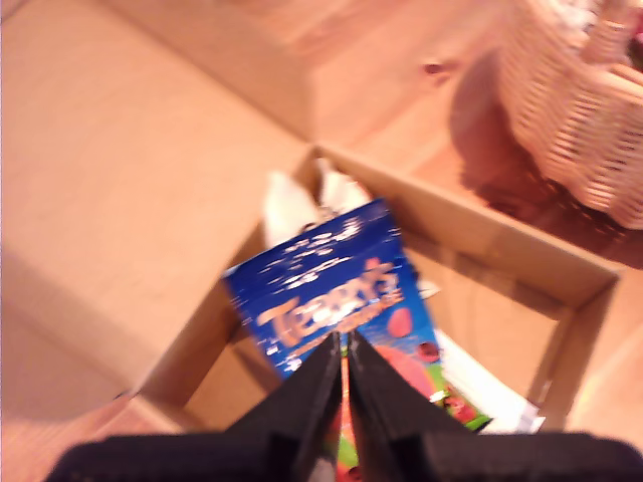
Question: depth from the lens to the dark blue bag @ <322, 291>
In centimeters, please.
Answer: ~27.2 centimeters.

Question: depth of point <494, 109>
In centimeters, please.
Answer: ~38.0 centimeters.

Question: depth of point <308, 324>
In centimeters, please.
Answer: ~26.9 centimeters.

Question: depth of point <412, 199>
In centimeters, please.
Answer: ~30.3 centimeters.

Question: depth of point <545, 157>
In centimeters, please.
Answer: ~30.8 centimeters.

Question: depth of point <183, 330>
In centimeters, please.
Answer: ~26.7 centimeters.

